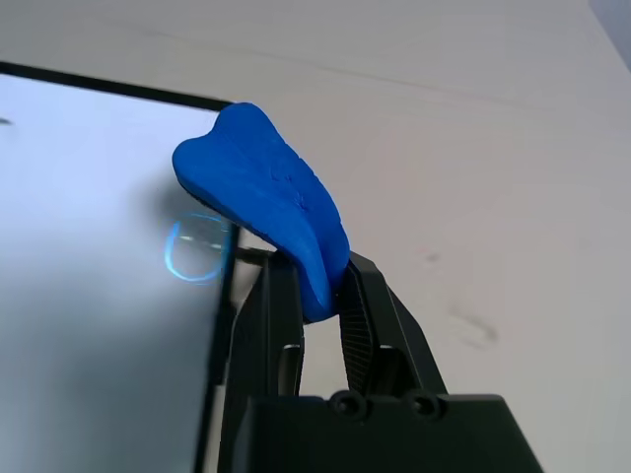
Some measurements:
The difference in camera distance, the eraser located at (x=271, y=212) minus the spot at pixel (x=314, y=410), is 5 cm.
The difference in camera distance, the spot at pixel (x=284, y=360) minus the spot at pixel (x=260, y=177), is -4 cm.
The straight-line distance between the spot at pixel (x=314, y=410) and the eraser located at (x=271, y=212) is 6 cm.
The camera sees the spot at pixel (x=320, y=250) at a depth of 12 cm.
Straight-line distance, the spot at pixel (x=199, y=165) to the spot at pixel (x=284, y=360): 6 cm.
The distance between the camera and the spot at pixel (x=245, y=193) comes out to 11 cm.
